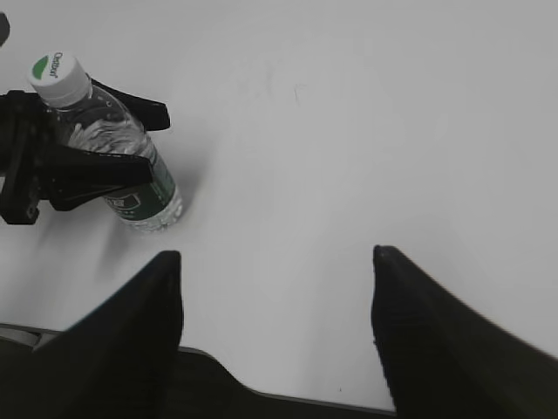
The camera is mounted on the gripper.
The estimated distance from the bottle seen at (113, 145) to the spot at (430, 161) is 28.4 cm.
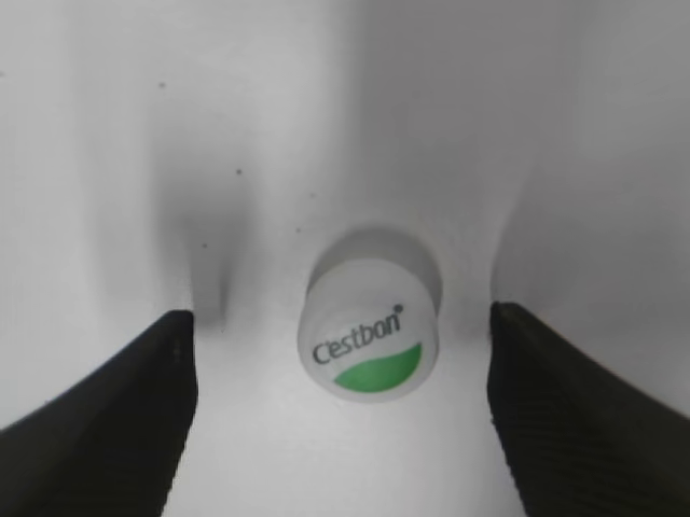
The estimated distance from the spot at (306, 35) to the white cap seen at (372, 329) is 6.2 cm.
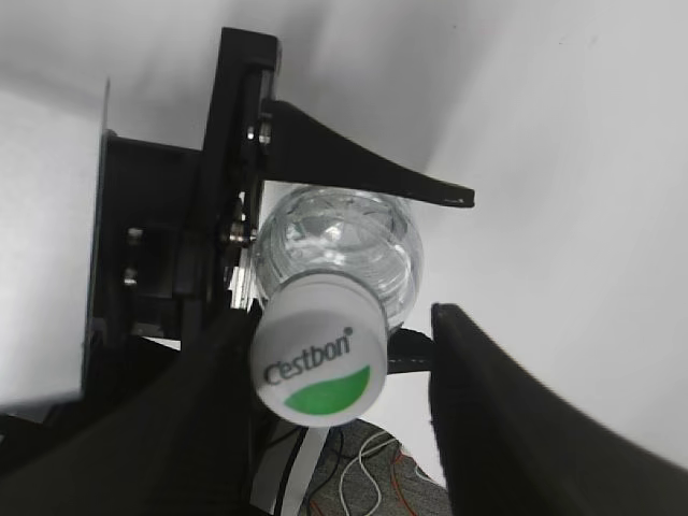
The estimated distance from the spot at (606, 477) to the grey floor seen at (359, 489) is 125.6 cm.
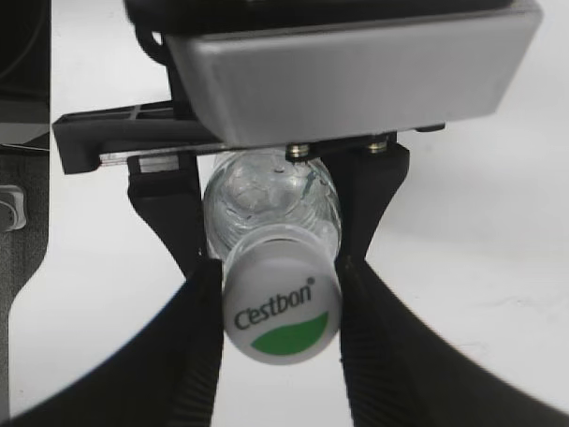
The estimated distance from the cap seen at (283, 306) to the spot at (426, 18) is 7.3 cm.
